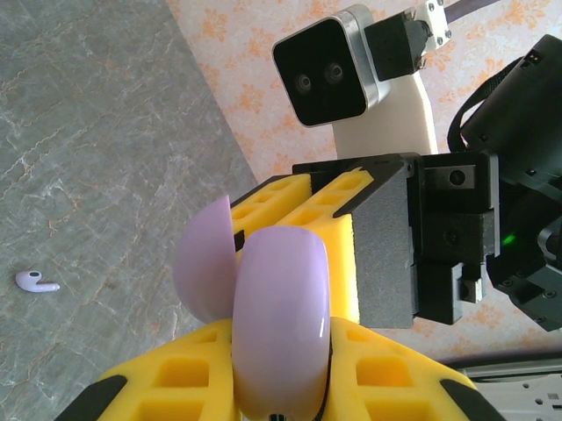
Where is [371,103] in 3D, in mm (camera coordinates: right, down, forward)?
(41, -47, 149)

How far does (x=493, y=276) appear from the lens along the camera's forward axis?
20.8 cm

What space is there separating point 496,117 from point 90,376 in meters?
0.34

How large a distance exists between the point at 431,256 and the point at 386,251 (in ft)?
0.12

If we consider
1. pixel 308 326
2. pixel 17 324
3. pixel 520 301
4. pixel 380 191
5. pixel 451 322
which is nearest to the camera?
pixel 308 326

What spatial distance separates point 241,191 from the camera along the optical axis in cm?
57.9

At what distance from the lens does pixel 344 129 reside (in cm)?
17.5

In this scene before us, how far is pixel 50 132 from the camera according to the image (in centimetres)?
31.7

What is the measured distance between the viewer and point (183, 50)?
559mm

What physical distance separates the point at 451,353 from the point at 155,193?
692 millimetres

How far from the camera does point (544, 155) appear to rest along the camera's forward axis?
16.6cm

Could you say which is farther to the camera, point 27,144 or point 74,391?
point 27,144

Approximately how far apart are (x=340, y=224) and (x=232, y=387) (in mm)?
54

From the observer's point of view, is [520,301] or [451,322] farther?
[520,301]

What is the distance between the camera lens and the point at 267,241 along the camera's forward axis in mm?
73

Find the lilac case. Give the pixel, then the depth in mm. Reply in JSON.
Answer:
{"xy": [281, 324], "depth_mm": 63}

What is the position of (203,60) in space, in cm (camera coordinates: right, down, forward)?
(-13.7, -28.1, 64.2)

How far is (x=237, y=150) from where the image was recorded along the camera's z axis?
1.991ft
